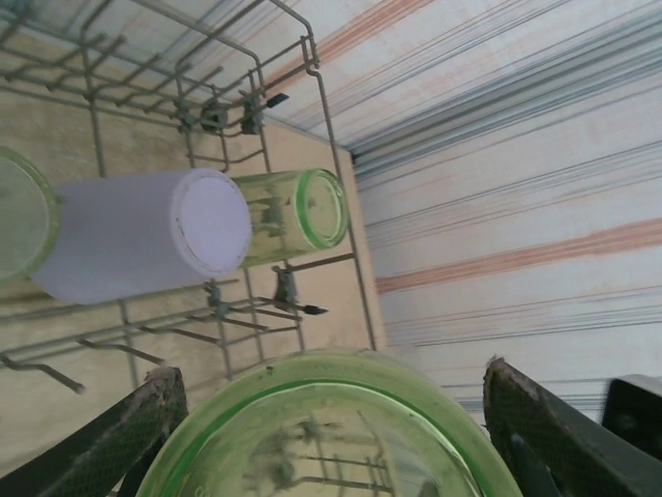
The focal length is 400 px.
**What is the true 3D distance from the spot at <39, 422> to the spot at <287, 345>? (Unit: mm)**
~266 millimeters

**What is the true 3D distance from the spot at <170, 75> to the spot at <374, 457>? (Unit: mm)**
~430 millimeters

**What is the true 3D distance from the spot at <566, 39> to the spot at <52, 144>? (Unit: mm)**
~611 millimeters

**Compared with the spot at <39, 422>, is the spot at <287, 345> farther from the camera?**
Yes

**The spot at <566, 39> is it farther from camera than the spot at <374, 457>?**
Yes

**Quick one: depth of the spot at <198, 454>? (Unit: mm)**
~81 millimeters

